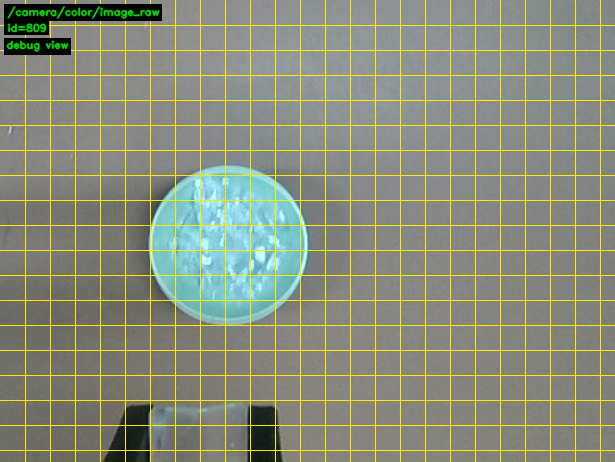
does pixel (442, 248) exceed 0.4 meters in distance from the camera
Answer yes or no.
yes

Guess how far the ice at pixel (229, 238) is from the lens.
about 0.536 meters

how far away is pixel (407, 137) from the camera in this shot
about 0.565 meters

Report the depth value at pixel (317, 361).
about 0.590 meters

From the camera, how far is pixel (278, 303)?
about 0.522 meters

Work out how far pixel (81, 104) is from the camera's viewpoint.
about 0.527 meters

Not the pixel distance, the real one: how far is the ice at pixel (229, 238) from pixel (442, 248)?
about 0.200 meters

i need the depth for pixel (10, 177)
about 0.529 meters

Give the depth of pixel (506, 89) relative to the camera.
about 0.568 meters

